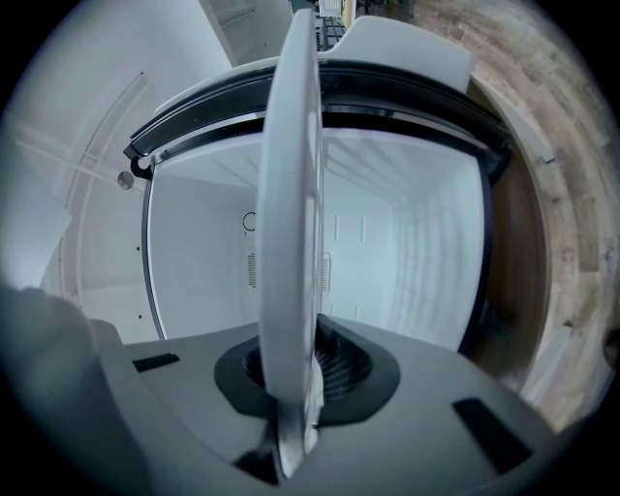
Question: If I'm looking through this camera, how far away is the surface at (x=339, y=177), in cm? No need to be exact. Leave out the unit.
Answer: 19

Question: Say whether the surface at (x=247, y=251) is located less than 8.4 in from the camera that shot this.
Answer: Nope

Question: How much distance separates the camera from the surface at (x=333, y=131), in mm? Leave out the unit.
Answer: 112

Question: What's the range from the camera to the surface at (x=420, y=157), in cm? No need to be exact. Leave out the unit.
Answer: 13

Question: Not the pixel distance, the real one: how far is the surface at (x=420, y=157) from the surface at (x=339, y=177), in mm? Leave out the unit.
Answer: 105

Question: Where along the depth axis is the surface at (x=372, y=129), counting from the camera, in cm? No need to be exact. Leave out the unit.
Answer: 11

